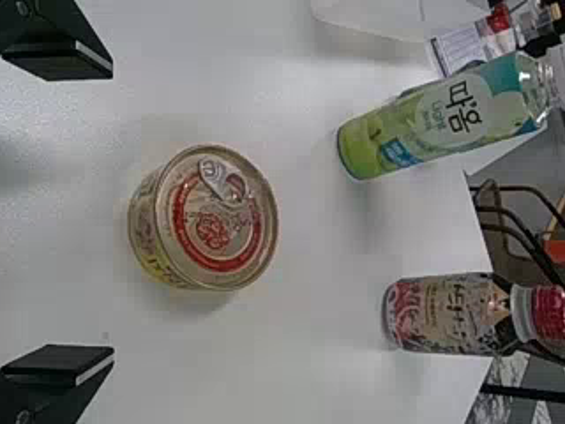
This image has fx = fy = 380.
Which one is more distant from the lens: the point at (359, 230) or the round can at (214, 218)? The point at (359, 230).
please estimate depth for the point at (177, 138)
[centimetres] About 22.5cm.
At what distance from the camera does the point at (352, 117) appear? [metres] About 0.363m.
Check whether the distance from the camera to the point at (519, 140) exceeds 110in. No.
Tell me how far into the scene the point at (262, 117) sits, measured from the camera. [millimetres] About 278mm.
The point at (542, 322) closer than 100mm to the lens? No.
